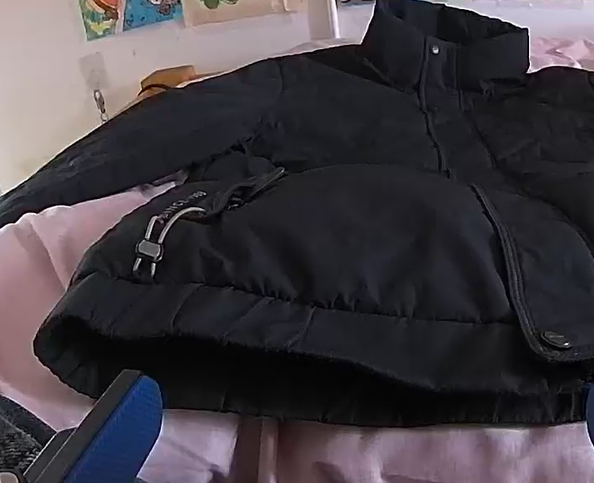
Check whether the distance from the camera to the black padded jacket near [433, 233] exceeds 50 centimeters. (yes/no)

no

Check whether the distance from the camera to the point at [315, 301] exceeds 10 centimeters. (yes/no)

yes

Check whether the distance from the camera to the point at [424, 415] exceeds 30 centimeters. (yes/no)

no

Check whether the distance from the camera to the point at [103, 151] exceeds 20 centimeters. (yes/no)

yes

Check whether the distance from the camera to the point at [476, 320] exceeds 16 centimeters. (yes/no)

yes

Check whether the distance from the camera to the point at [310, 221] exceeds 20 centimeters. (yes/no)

yes

